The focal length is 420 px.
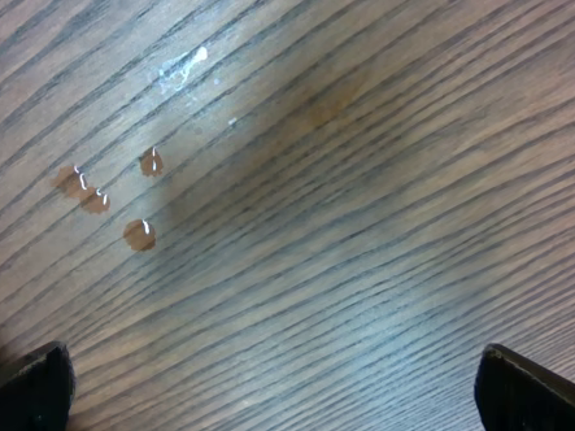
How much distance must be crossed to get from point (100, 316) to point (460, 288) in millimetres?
161

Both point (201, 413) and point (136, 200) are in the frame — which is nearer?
point (136, 200)

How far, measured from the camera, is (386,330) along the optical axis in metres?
0.195

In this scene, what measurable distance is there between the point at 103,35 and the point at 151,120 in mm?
34

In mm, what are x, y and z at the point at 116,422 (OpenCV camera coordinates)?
(-84, 102, 204)

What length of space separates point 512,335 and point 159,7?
0.206 metres

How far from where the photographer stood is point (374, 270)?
0.185 metres

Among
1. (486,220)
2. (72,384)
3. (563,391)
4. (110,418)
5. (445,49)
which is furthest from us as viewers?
(110,418)

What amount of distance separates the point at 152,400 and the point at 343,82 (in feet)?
0.554

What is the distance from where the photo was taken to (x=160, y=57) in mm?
153

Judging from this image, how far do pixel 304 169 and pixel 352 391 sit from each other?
0.368ft

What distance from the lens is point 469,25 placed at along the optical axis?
0.156 meters

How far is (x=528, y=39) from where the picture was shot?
0.159m

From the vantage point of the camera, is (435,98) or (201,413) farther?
(201,413)

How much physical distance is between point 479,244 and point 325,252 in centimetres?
6.7

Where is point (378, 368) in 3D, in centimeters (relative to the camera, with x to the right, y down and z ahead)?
(4.3, 7.2, 20.1)

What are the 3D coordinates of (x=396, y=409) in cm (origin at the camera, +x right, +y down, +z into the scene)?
(5.4, 9.6, 21.0)

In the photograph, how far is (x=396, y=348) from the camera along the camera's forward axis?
19.8 centimetres

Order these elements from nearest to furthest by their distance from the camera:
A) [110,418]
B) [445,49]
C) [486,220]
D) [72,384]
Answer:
[72,384] → [445,49] → [486,220] → [110,418]

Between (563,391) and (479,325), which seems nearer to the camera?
(563,391)

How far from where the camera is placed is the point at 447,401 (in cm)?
21.0

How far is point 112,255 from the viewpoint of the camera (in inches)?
6.93

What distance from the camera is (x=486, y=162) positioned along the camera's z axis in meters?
0.173
